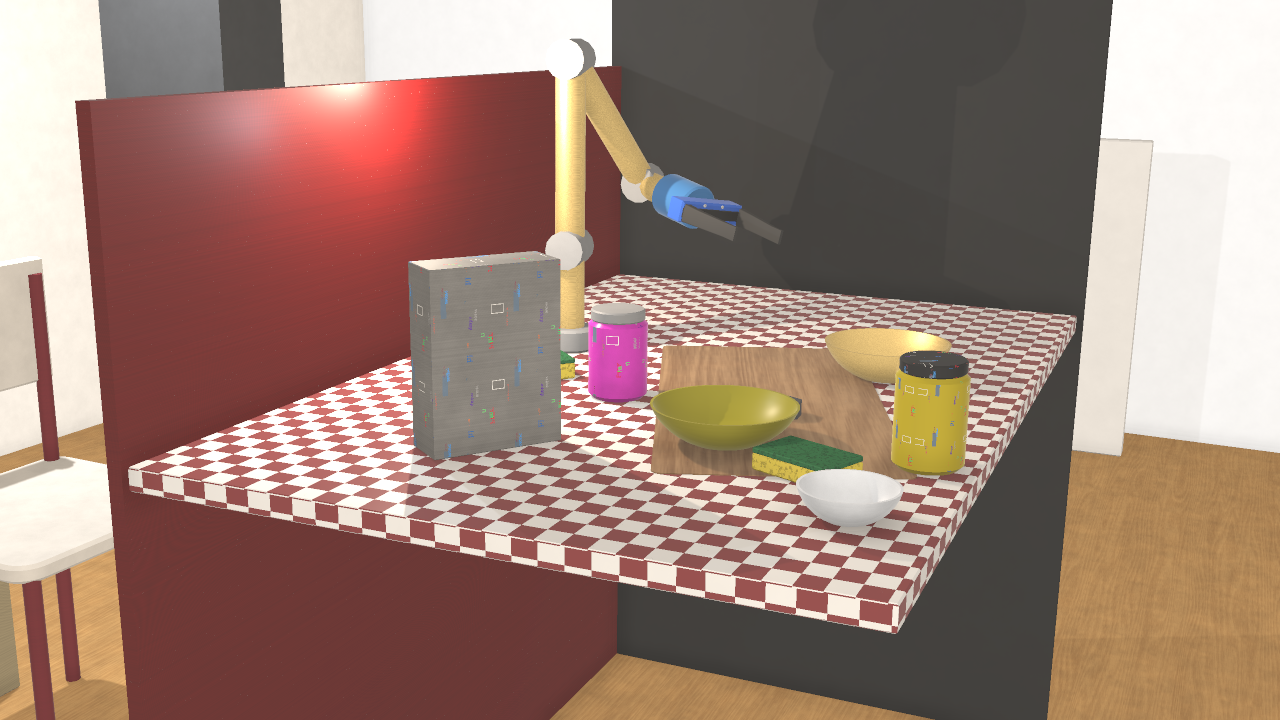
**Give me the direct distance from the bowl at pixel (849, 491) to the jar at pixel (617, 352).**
Roughly 0.45 m.

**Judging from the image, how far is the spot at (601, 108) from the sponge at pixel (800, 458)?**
Roughly 0.76 m.

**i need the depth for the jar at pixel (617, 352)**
Roughly 1.76 m.

